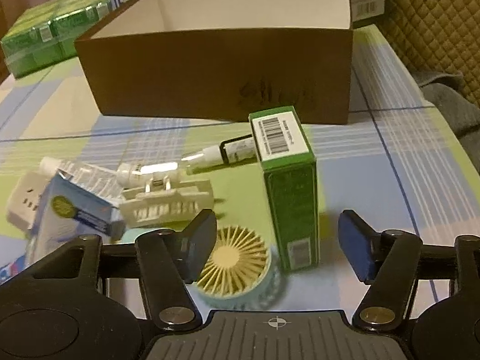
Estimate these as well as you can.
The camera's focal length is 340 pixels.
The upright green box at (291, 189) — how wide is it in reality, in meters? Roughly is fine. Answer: 0.03 m
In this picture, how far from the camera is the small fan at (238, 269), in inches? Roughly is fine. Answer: 9 in
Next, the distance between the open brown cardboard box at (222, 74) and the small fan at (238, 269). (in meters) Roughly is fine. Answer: 0.22 m
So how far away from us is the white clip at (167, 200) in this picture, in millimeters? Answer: 283 mm
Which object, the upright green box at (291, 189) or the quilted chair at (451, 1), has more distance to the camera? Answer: the quilted chair
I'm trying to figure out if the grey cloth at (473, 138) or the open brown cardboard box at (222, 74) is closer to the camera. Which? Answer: the open brown cardboard box
